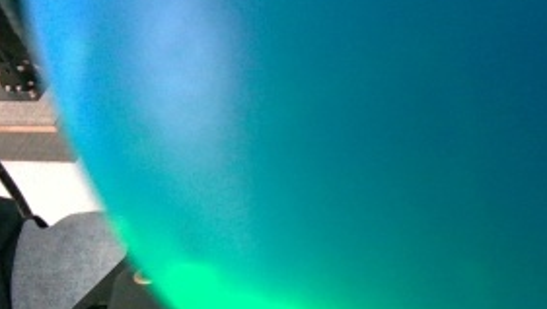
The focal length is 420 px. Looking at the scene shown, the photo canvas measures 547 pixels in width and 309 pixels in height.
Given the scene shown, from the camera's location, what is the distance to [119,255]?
0.35m

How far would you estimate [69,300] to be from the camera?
1.077 feet

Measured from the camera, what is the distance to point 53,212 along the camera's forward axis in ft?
4.61

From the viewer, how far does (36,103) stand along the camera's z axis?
6.063 ft

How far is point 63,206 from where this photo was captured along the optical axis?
141.6 centimetres

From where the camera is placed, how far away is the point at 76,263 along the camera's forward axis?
1.131 feet
